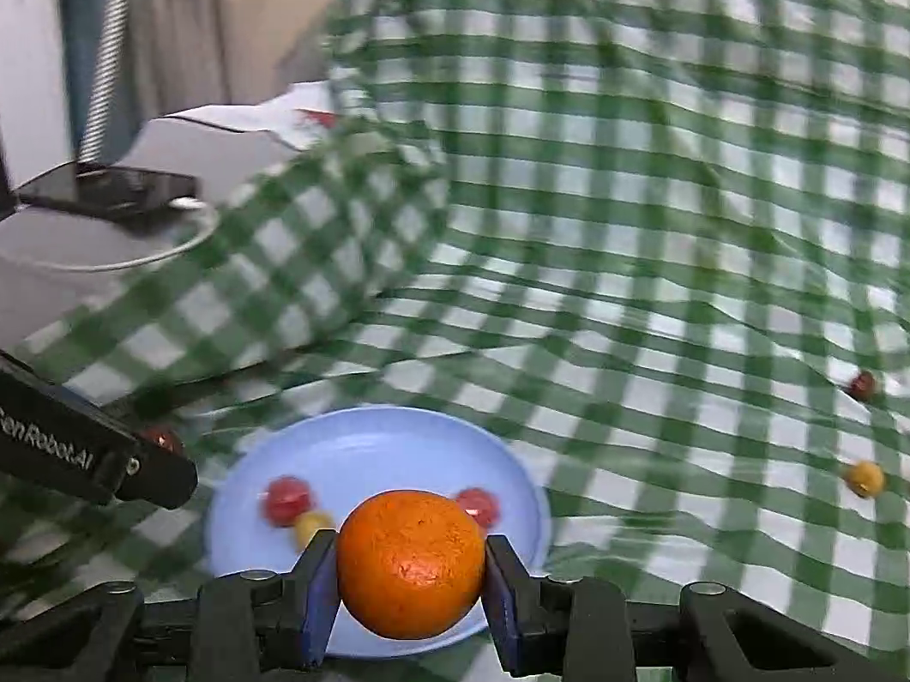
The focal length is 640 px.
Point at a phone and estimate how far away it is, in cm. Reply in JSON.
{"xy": [77, 189], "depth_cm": 44.4}
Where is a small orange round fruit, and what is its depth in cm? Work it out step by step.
Pixel: (411, 557)
Edges: (410, 491), (410, 638)
Span in the image = 638 - 491 = 147 px
Physical span ≈ 3.2 cm
Distance from the camera = focal length × physical span / span in the image = 640 × 3.2 / 147 = 13.9 cm
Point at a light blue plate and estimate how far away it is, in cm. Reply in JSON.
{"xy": [349, 456], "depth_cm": 43.4}
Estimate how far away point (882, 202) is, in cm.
51.8
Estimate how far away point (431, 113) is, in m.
0.697
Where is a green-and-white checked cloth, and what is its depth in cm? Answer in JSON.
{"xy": [649, 173], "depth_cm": 61.6}
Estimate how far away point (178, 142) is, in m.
0.548
